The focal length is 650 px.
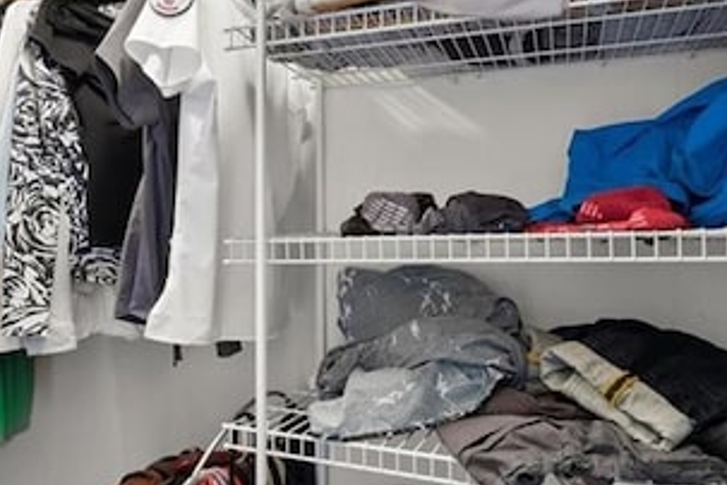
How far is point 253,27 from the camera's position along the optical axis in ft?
3.35

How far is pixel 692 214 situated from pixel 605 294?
0.91ft

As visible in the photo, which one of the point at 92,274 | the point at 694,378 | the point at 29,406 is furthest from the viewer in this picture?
the point at 29,406

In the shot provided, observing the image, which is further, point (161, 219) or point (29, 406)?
point (29, 406)

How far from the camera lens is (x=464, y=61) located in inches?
46.1

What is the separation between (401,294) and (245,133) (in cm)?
40

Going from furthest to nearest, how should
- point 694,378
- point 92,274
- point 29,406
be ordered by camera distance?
1. point 29,406
2. point 92,274
3. point 694,378

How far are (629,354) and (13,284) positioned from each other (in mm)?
998

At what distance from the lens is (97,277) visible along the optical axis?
1.13m

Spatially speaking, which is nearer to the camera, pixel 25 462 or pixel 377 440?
pixel 377 440

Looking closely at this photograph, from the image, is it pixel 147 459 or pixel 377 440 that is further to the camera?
pixel 147 459

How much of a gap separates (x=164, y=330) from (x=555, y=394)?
0.61 m

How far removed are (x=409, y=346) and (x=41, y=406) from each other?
117 cm

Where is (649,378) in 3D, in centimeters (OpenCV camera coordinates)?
(39, 19, 95)

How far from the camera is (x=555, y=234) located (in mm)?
891

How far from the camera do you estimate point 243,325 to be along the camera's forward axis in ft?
3.68

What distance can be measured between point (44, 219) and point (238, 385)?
610 mm

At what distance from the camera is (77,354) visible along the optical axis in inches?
64.3

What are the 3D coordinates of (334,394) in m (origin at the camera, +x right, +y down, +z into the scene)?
(-0.06, 0.25, 1.07)

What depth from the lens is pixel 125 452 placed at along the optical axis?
159cm

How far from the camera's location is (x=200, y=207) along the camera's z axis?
3.36ft

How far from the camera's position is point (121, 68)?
41.1 inches

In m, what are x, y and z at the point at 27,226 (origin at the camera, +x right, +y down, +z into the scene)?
(-0.59, -0.03, 1.07)
